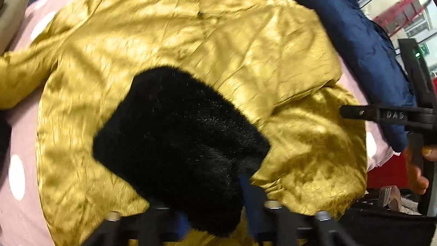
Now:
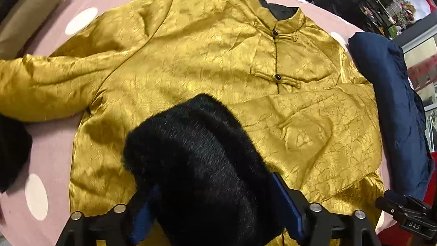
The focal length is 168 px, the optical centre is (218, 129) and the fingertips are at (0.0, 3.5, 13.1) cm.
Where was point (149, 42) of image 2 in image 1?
[91, 16]
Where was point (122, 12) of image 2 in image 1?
[72, 5]
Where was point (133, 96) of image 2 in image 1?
[81, 50]
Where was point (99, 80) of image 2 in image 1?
[55, 49]
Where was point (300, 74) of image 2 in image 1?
[223, 8]
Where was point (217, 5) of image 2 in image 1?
out of view
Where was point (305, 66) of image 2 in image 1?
[229, 2]
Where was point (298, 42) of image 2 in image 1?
out of view
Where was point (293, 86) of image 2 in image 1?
[219, 18]
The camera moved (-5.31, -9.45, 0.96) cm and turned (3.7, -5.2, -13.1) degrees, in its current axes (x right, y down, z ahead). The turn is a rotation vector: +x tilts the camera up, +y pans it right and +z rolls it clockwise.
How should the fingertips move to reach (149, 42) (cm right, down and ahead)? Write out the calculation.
Same point in image 1: (91, 16)
Lens distortion: too large to triangulate
Depth ~ 17.7 cm
Right of the camera ~ -8.6 cm
Down from the camera ~ -10.8 cm
Offset = (right, down, depth) - fingertips = (-8.6, -10.8, 17.7) - (0.0, 3.5, 13.1) = (-8.6, -14.3, 4.6) cm
Would the fingertips close on that exact spot? no
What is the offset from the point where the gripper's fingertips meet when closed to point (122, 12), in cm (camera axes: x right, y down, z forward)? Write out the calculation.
Same point in image 1: (72, 5)
Lens distortion: too large to triangulate
Depth ~ 16.8 cm
Right of the camera ~ -13.8 cm
Down from the camera ~ -16.9 cm
Offset = (right, down, depth) - fingertips = (-13.8, -16.9, 16.8) - (0.0, 3.5, 13.1) = (-13.8, -20.4, 3.7) cm
Would the fingertips close on that exact spot? no
